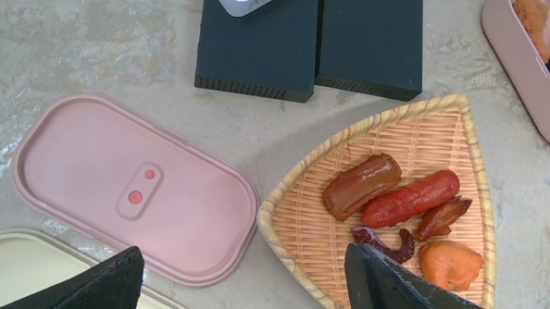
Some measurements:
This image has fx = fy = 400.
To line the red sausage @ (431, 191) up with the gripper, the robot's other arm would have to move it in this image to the left.
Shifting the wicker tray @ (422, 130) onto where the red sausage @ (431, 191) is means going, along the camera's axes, 0.0 cm to the right, 5.4 cm down and 1.8 cm back.
